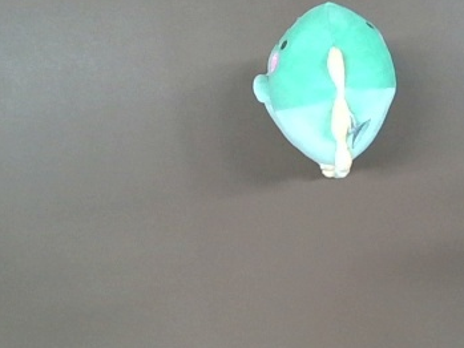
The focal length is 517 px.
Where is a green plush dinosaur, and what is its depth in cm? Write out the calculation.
Location: (331, 89)
Edges: (287, 140), (375, 27)
Span in pixels = √((375 - 287)² + (140 - 27)²) = 143 px
Real span ≈ 11.5 cm
Depth = focal length × real span / span in pixels = 517 × 11.5 / 143 = 41.6 cm
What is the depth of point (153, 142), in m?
0.575
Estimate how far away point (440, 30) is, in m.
0.550
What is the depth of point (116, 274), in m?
0.604
